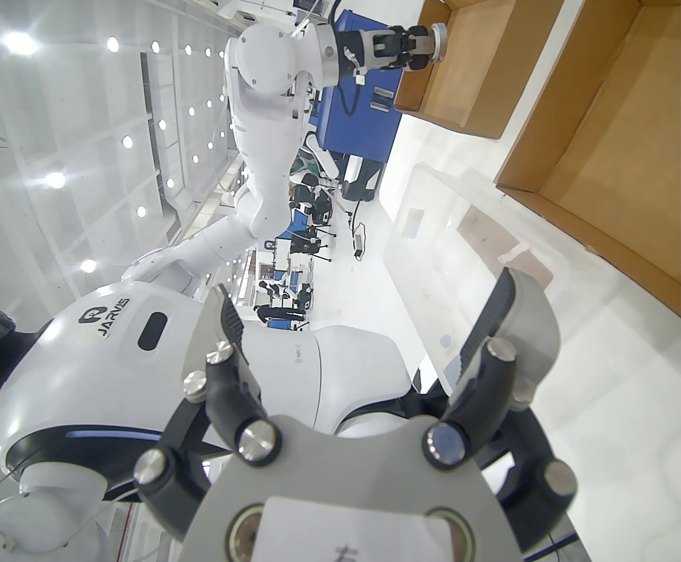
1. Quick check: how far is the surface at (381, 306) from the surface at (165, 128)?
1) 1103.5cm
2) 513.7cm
2
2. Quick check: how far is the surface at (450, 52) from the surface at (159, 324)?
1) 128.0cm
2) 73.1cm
2
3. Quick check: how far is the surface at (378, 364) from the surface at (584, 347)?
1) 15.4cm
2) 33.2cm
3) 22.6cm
2
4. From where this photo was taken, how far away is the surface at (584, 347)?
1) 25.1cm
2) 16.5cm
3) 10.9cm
1
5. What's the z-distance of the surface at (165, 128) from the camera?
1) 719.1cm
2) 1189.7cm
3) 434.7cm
3
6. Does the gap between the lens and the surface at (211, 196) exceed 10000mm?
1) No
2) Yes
1
